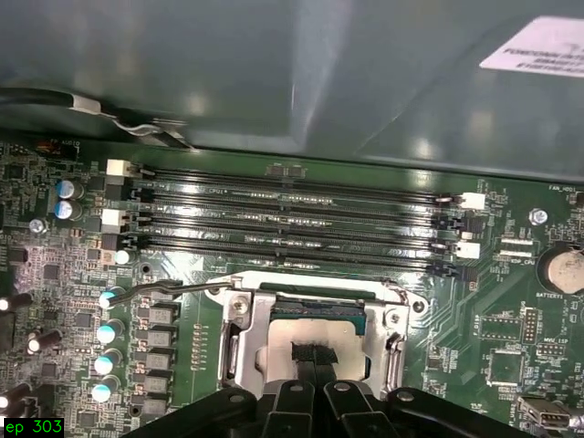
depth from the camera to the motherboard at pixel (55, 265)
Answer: The motherboard at pixel (55, 265) sits about 16.6 cm away.
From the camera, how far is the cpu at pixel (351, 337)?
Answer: It's about 16.0 cm away.
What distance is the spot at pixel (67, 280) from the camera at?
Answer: That's 16.6 cm.
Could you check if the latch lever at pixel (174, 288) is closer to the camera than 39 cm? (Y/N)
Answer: Y
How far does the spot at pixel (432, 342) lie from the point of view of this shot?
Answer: Around 17.0 cm.
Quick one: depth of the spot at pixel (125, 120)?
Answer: Close to 14.0 cm.
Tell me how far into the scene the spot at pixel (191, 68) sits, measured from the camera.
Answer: I'd estimate 8.7 cm.
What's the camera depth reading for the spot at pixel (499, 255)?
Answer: Its depth is about 16.9 cm.
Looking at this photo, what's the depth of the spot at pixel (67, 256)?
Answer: 16.6 cm from the camera.
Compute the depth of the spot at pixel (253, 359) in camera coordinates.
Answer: Close to 16.1 cm.
